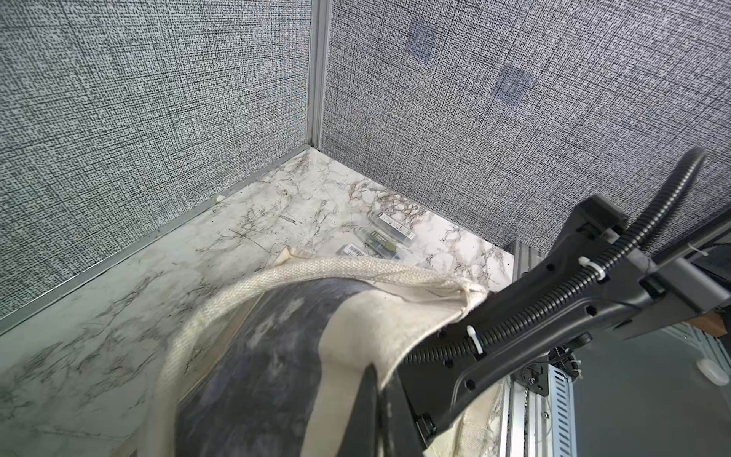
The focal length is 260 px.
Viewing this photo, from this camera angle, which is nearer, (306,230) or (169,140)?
(169,140)

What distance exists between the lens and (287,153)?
756 mm

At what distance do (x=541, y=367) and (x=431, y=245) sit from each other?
0.319 meters

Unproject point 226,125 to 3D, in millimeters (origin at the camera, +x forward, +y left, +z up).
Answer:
(539, 304, 209)

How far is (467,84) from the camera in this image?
1.914 ft

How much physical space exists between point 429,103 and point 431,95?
0.017 meters

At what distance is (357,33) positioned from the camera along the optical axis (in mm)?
626

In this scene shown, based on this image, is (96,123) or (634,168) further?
(634,168)

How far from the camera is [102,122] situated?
1.198 ft

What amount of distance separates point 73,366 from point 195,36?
48.7cm

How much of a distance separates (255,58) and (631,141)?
0.786m

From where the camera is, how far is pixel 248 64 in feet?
1.728

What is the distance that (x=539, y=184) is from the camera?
0.627 metres

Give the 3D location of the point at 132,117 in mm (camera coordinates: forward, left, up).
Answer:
(393, 366, 165)

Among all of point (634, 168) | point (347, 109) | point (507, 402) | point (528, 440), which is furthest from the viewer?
point (347, 109)

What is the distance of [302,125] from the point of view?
2.517 feet

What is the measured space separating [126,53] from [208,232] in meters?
0.284

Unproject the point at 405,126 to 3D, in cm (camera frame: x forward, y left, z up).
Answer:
(69.4, -9.6, 26.6)

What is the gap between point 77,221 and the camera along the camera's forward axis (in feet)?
1.262

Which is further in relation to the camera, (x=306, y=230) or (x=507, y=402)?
(x=306, y=230)

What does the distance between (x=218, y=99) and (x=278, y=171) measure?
0.217m

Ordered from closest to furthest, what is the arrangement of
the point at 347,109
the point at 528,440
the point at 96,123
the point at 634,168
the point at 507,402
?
the point at 96,123, the point at 528,440, the point at 507,402, the point at 634,168, the point at 347,109

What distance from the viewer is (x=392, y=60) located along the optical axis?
624mm
